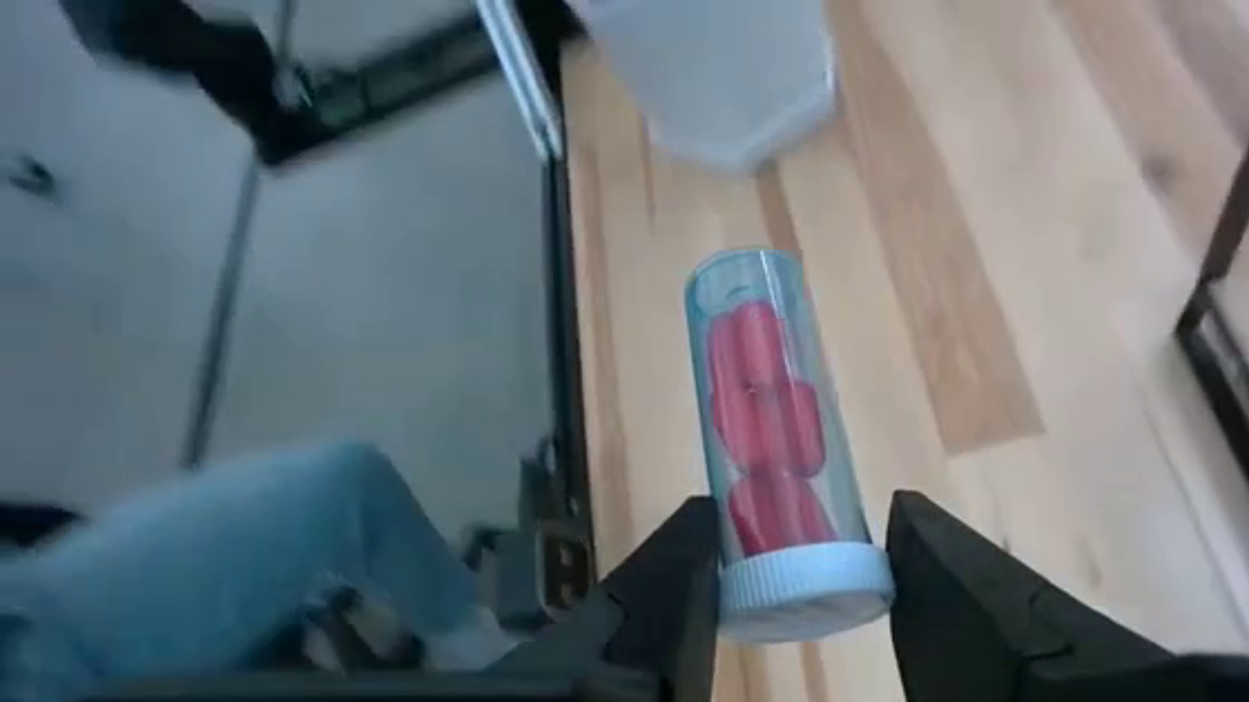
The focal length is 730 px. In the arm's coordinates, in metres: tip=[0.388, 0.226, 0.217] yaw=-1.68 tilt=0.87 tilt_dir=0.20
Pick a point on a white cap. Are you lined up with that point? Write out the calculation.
White cap: pixel (806, 591)
Going straight down, the gripper lands at: (792, 527)
Offset right in the picture ≈ 0.005 m
Offset up in the picture ≈ -0.012 m
Picture right, in the arm's axes = (cos(yaw), sin(yaw)) = (cos(-1.68), sin(-1.68)) = (-0.109, -0.994)
Picture up, in the arm's axes = (-sin(yaw), cos(yaw)) = (0.994, -0.109)
Move = offset right × picture right + offset up × picture up = 0.005 × (-0.109, -0.994) + (-0.012) × (0.994, -0.109) = (-0.012, -0.004) m
Goal = tip + move = (0.388, 0.226) + (-0.012, -0.004) = (0.376, 0.222) m
Distance to move = √((-0.012)² + (-0.004)²) = 0.013 m
Lined up (within 0.02 m)? 0.013 < 0.02, so yes
